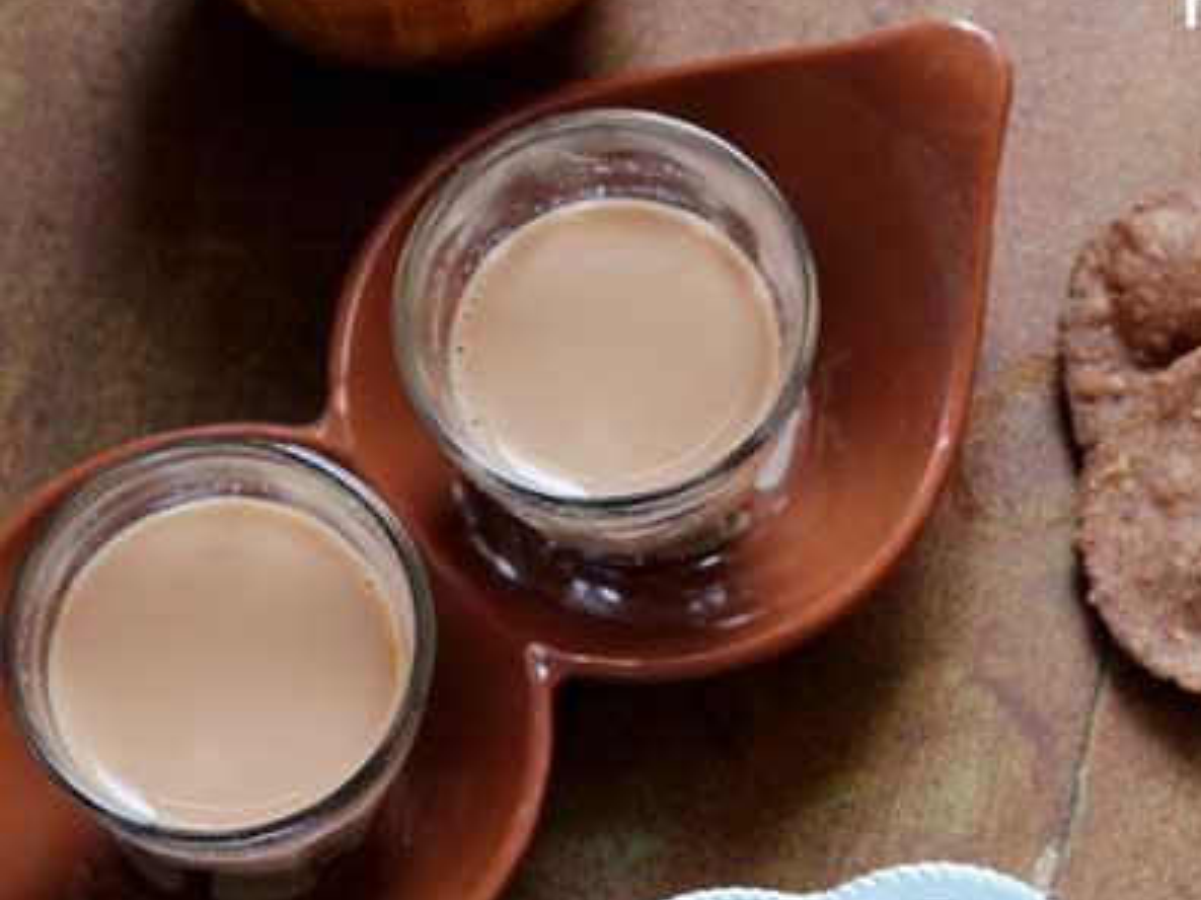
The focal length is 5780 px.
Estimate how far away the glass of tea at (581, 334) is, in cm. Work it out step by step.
Edge pixels: (611, 105), (613, 565)
Physical span ≈ 7.8 cm
Span in pixels = √((613 − 611)² + (565 − 105)²) = 460 px
Depth = focal length × physical span ÷ span in pixels = 5780 × 7.8 ÷ 460 = 98.0 cm
